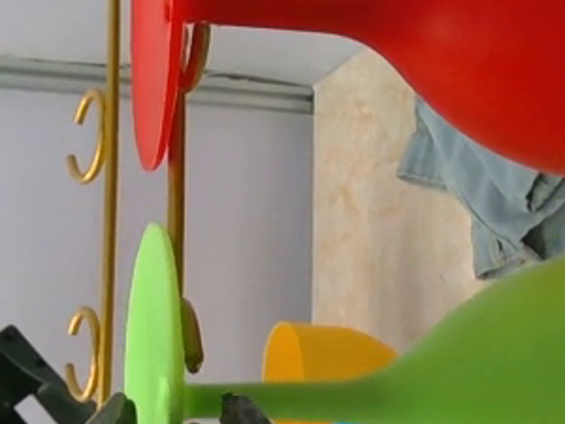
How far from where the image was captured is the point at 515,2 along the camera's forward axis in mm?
173

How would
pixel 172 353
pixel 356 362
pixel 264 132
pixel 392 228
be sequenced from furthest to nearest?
1. pixel 264 132
2. pixel 392 228
3. pixel 356 362
4. pixel 172 353

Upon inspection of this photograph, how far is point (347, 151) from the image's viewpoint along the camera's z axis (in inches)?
33.82

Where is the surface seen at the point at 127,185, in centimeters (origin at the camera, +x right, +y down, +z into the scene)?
(-19.7, -3.3, 93.1)

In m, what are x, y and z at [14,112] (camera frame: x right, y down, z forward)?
(-0.328, -0.122, 0.891)

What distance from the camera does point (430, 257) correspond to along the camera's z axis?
0.681m

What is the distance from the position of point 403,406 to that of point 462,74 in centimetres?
7.8

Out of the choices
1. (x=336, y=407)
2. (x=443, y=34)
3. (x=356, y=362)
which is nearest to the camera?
(x=336, y=407)

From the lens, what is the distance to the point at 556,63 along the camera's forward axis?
0.174 metres

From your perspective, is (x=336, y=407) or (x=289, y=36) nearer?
(x=336, y=407)

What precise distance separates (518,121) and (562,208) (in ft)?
1.096

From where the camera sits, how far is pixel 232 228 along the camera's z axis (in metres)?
0.974

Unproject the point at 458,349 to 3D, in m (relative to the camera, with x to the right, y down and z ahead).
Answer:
(0.037, 0.029, 0.159)

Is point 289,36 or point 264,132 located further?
point 264,132

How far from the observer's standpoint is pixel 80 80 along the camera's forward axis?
0.911 m

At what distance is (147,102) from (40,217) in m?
0.767

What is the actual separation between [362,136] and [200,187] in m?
0.241

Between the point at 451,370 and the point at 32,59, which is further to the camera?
the point at 32,59

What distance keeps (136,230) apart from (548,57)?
2.607ft

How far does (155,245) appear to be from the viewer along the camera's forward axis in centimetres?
14.9

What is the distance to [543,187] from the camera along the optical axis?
490 millimetres

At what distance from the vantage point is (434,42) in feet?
0.592

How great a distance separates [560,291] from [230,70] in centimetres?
82.4
